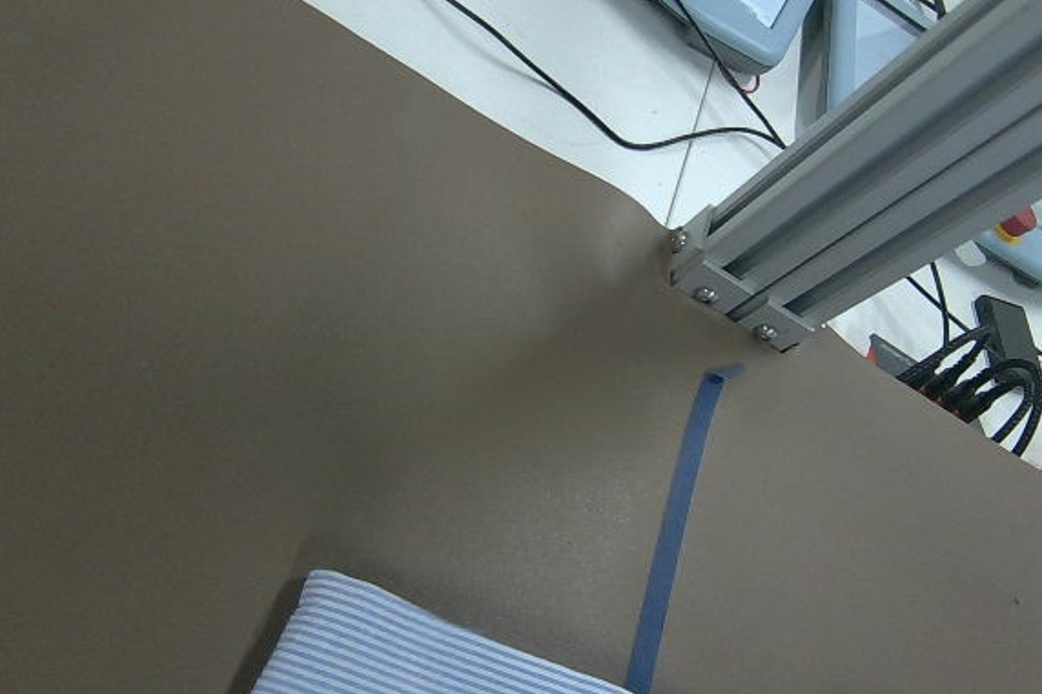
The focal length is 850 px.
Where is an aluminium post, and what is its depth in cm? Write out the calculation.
Pixel: (898, 164)
Endpoints: (893, 63), (1014, 212)
Size in the image = √((1014 - 893)² + (212 - 63)²) = 192 px
True size ≈ 6.4 cm
Distance from the camera = focal length × true size / size in the image = 850 × 6.4 / 192 = 28.3 cm
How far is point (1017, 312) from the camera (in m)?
0.663
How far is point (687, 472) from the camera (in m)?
0.326
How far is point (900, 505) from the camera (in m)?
0.377
